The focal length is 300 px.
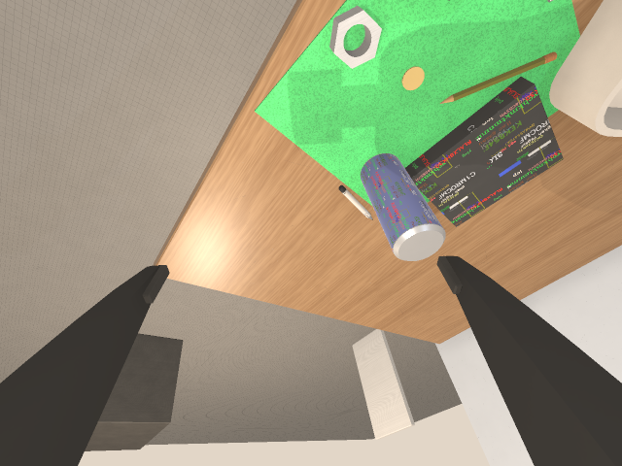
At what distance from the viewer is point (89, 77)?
0.829 m

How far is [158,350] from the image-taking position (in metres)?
1.785

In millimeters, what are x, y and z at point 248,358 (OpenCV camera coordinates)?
(-466, 935, 2253)

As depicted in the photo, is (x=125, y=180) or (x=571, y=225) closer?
(x=571, y=225)

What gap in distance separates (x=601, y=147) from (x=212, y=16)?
86.1 centimetres

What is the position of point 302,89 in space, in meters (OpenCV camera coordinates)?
(-0.008, -0.144, 0.306)

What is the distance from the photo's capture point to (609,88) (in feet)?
0.932

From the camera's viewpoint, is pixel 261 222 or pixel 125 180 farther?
pixel 125 180

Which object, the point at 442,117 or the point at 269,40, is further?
the point at 269,40

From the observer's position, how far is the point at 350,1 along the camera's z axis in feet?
0.851

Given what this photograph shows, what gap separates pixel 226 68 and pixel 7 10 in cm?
49.8

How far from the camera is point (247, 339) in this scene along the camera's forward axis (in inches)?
80.09

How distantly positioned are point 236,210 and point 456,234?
36.4 centimetres

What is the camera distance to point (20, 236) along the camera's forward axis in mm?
1170

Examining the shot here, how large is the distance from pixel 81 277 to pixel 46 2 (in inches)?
42.70

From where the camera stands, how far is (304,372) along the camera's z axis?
2.613 m

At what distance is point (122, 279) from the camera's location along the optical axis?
142.8 centimetres
